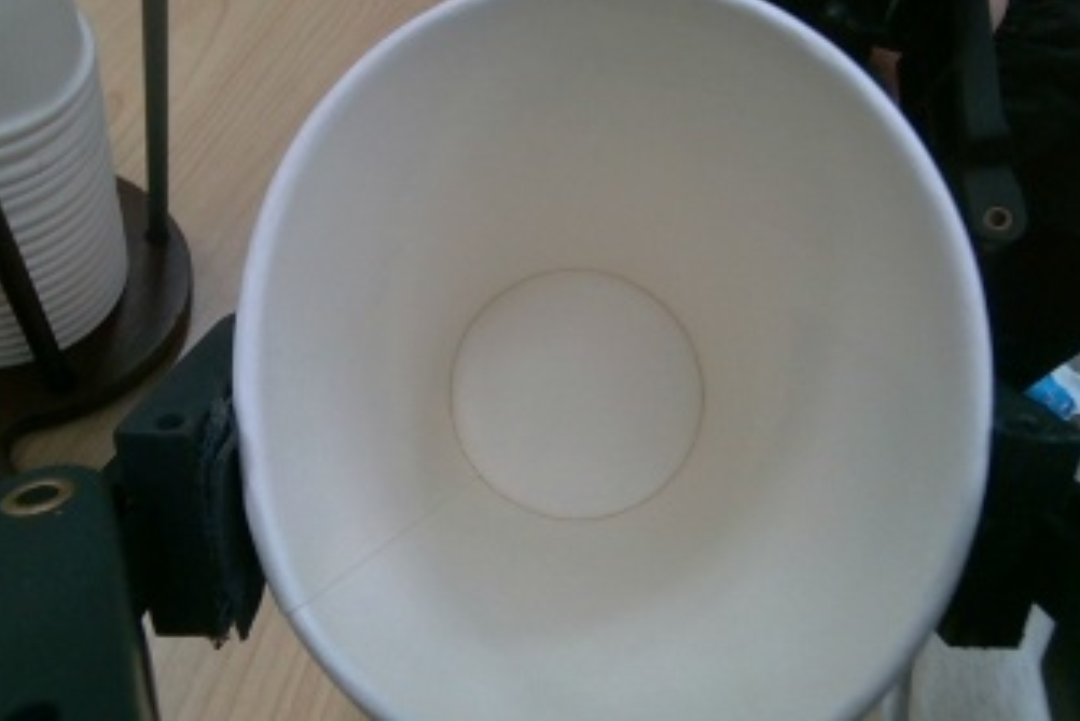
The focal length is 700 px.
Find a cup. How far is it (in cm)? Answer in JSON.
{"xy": [606, 366], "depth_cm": 11.3}
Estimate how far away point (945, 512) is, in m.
0.066
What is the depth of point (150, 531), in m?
0.066
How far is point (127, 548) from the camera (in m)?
0.064
